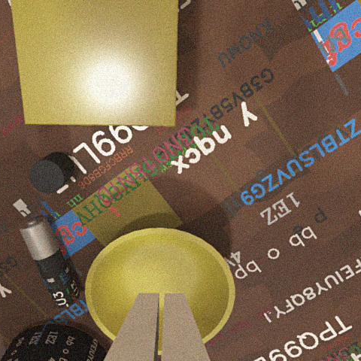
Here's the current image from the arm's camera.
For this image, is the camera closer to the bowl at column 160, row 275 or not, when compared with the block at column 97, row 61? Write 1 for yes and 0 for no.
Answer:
0
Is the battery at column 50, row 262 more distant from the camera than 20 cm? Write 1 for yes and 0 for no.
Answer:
0
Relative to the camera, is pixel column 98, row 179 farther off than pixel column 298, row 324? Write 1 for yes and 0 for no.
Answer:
0
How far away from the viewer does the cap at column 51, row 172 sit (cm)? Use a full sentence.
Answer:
The cap at column 51, row 172 is at a depth of 15.4 cm.
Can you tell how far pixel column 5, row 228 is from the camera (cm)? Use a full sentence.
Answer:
The estimated depth of pixel column 5, row 228 from the camera is 18.2 cm.
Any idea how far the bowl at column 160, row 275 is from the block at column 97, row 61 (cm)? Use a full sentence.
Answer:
The vector from the bowl at column 160, row 275 to the block at column 97, row 61 has a length of 12.3 cm.
